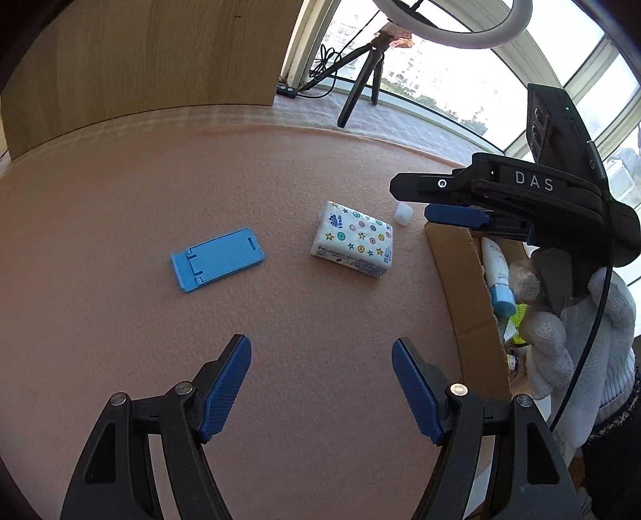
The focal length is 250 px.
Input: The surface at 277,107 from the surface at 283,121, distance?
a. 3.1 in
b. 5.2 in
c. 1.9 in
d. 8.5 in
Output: c. 1.9 in
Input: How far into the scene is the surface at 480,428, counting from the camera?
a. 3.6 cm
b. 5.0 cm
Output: b. 5.0 cm
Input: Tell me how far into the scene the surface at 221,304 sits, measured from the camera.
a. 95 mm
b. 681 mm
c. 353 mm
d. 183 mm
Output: d. 183 mm
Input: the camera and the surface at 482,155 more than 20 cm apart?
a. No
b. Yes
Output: a. No
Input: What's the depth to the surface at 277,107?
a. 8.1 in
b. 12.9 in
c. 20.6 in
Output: b. 12.9 in
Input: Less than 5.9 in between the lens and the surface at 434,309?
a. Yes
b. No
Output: b. No
